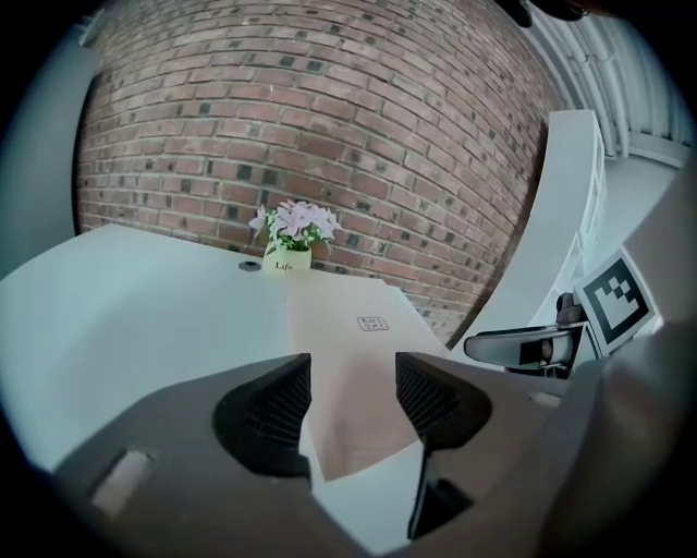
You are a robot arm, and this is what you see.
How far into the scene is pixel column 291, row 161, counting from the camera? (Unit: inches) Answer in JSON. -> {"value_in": 14.4}
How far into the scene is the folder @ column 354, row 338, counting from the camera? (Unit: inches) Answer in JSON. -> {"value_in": 8.3}
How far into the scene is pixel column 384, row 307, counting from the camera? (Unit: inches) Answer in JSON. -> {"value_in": 11.8}
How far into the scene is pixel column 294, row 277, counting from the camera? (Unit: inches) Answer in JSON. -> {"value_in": 12.2}
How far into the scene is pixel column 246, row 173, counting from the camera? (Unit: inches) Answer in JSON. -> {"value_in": 14.0}
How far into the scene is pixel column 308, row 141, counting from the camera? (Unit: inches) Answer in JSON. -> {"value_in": 13.8}
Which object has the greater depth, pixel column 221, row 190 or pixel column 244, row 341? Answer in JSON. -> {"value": "pixel column 221, row 190"}
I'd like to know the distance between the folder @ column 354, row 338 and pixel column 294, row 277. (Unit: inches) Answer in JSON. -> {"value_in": 6.8}
